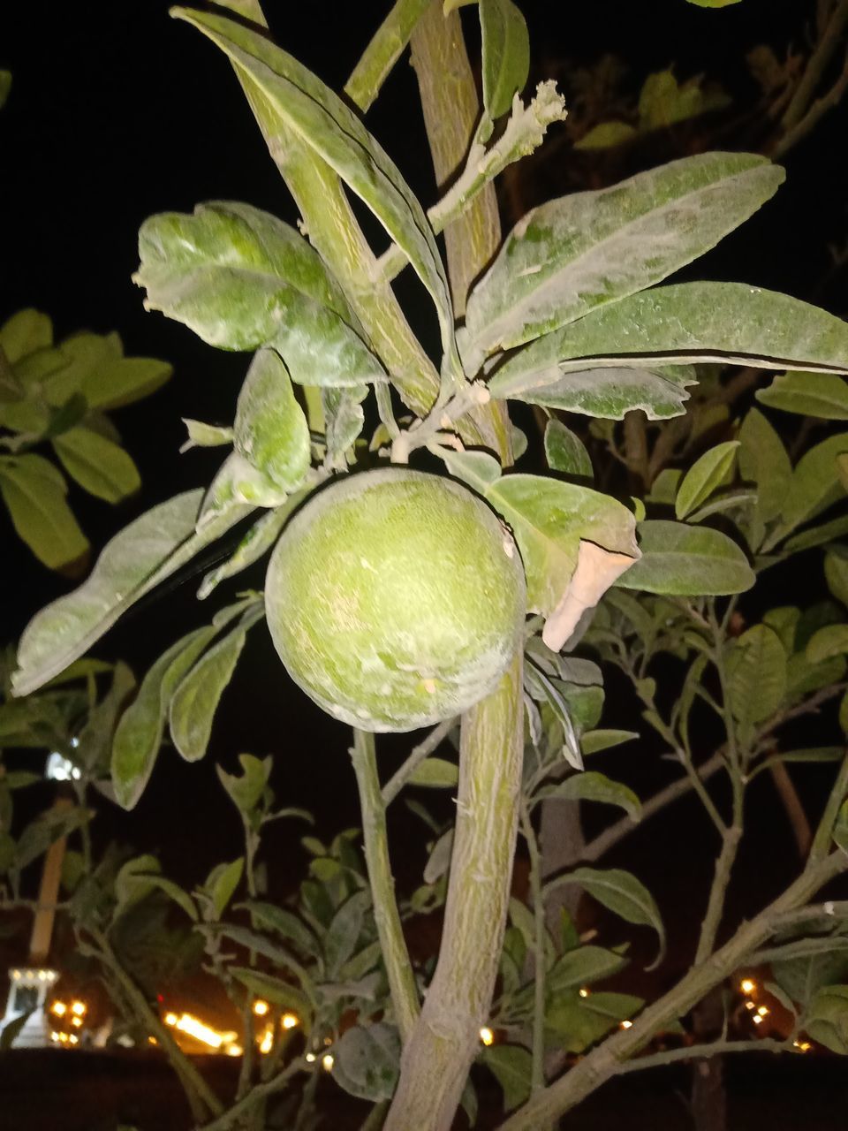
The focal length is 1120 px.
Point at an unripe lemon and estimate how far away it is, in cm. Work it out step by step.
Location: (396, 600)
Edge pixels: (380, 471), (412, 728)
Size in pixels = √((412 - 380)² + (728 - 471)²) = 259 px
Real size ≈ 6.3 cm
Depth = focal length × real size / size in pixels = 1120 × 6.3 / 259 = 27.2 cm
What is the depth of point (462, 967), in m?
0.292
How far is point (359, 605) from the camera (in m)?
0.270
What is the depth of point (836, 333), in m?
0.251
